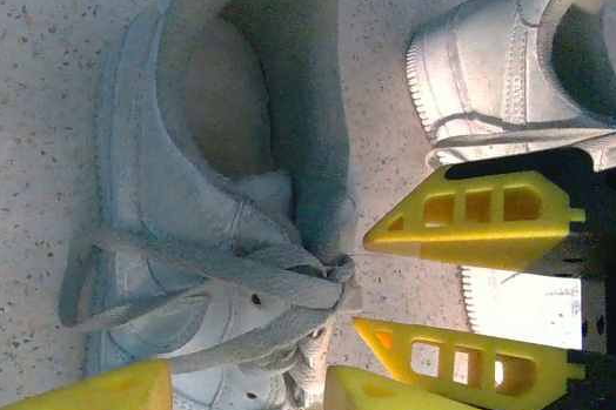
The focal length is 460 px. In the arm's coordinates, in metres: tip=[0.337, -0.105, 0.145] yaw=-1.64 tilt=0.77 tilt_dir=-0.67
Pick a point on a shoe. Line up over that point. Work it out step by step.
Shoe: pixel (216, 270)
Where the gripper would land: (145, 344)
Error right in the picture: about 0.009 m
Error up in the picture: about 0.025 m
Picture right, in the arm's axes = (cos(yaw), sin(yaw)) = (cos(-1.64), sin(-1.64)) = (-0.069, -0.998)
Picture up, in the arm's axes = (-sin(yaw), cos(yaw)) = (0.998, -0.069)
Move = error right * picture right + error up * picture up = 0.009 * (-0.069, -0.998) + 0.025 * (0.998, -0.069) = (0.024, -0.011) m
New position = tip + move = (0.337, -0.105) + (0.024, -0.011) = (0.361, -0.116) m
Length of the move = sqrt(0.024^2 + (-0.011)^2) = 0.026 m
Lined up before the move (within 0.02 m)? 0.026 >= 0.02, so no
